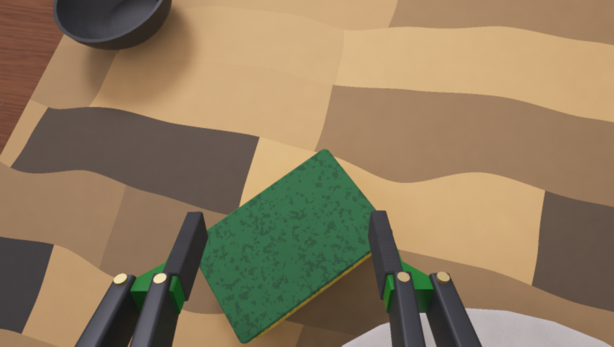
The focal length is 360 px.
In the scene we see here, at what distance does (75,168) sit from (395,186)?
0.242 meters

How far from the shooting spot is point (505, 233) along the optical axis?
0.216m

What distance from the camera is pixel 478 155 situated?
0.234 meters

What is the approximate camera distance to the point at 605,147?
22.5 centimetres

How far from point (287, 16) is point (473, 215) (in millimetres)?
211

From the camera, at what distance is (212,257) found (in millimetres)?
208

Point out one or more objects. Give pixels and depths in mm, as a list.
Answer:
- sponge (287, 245): 204 mm
- bowl (111, 21): 316 mm

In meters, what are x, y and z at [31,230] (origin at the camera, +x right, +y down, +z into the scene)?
(-0.204, 0.043, 0.263)

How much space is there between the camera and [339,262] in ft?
0.645

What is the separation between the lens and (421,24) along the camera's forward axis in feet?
0.897

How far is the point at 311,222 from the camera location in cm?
20.6

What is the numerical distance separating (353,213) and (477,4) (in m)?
0.197

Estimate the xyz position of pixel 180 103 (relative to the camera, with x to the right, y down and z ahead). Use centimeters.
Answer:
(-10.0, -5.5, 28.1)

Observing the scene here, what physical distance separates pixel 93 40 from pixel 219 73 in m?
0.095

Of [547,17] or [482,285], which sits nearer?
[482,285]

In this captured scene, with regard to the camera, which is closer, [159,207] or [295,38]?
[159,207]

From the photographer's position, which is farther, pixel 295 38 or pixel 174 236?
pixel 295 38

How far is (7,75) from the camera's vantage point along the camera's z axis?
0.319m
